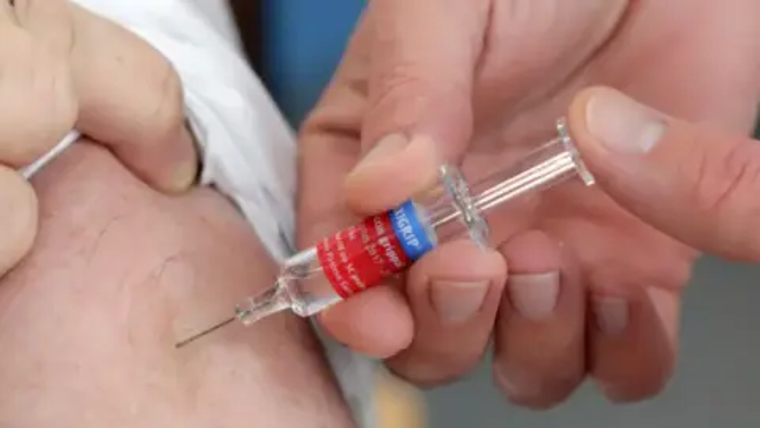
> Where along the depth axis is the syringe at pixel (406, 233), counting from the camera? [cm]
30.5 cm
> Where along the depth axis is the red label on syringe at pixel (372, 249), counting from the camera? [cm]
30.5 cm
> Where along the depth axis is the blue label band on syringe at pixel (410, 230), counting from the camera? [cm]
30.5 cm
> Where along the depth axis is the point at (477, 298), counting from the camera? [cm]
34.1 cm
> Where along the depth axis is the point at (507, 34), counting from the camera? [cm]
36.9 cm
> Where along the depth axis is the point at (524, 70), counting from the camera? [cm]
37.5 cm
